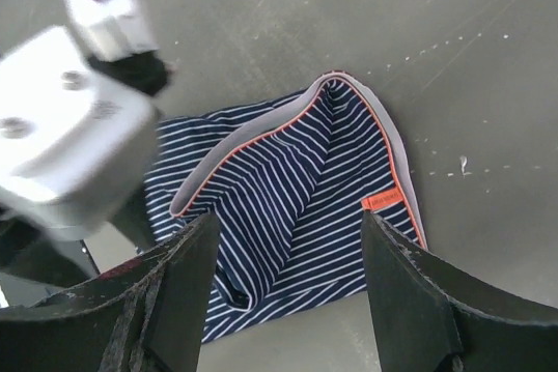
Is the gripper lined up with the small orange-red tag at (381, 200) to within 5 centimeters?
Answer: No.
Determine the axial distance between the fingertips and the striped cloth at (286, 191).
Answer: The approach-axis offset between the TCP and the striped cloth at (286, 191) is 3.8 inches.
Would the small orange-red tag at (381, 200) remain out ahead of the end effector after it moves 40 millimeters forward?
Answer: Yes.
